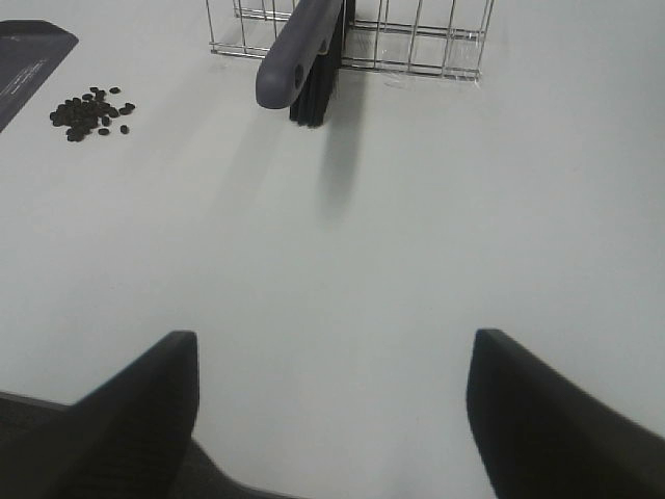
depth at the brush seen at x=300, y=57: 36.7 cm
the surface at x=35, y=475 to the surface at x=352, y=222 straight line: 37.3 cm
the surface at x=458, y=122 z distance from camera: 51.7 cm
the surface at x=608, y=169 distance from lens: 47.8 cm
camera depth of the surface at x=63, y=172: 46.8 cm
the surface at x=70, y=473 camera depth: 7.1 cm
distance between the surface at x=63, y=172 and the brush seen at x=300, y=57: 25.0 cm
